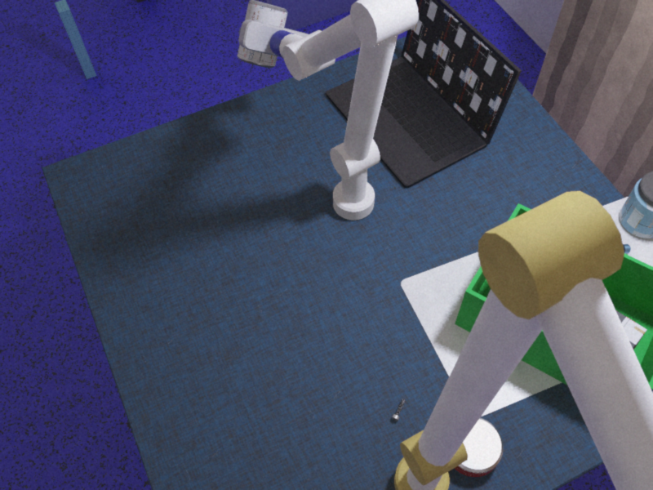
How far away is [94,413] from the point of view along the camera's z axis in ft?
5.933

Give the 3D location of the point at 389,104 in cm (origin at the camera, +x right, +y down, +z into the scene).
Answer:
(13.3, -29.4, 143.7)

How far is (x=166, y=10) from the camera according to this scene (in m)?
2.666

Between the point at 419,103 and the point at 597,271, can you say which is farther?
the point at 419,103

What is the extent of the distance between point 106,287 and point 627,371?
3.259 ft

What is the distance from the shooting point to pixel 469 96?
1.369 m

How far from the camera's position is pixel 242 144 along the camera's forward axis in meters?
1.403

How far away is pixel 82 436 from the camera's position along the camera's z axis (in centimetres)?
177.6

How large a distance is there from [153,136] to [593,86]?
1.127 m

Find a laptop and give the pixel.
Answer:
[437,95]

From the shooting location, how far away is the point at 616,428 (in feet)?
1.410

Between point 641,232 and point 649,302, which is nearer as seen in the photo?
point 649,302

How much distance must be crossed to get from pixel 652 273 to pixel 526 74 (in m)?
1.514

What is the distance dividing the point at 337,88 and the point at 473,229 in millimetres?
437

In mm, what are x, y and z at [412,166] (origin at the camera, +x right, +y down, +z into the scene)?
(170, -156, 1350)

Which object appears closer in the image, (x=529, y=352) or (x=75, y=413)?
(x=529, y=352)

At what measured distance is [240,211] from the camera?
1.314m

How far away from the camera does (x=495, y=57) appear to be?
127.0 cm
